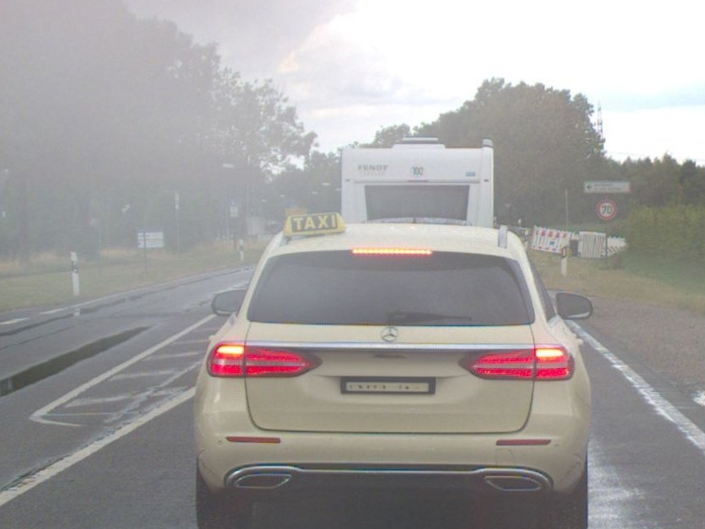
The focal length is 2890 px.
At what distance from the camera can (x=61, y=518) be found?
14168 mm

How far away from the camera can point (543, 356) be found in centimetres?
1245

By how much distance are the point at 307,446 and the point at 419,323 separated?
719 millimetres

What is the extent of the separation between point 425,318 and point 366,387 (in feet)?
1.30

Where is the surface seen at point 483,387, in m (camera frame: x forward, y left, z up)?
(12.51, -0.57, -0.53)

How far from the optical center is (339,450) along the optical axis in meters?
12.4

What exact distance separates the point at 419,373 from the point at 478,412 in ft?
1.05

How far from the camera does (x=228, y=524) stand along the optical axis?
12.5m

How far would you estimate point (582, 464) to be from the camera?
12.5 m

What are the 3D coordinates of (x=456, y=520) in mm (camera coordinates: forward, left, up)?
(12470, -447, -1096)

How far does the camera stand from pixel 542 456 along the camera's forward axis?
40.8 feet

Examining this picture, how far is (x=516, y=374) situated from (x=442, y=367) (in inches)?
12.9

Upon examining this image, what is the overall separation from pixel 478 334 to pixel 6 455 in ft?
21.9

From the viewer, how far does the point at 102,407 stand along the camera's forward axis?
22609 millimetres

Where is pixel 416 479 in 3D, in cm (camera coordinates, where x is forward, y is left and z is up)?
(1238, -28, -92)

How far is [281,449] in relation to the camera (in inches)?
493

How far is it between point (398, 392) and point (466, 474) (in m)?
0.51

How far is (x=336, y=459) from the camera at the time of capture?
12.4 meters

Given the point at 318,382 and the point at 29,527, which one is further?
the point at 29,527

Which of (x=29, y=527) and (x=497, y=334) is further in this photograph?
(x=29, y=527)

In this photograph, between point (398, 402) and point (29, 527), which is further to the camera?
point (29, 527)
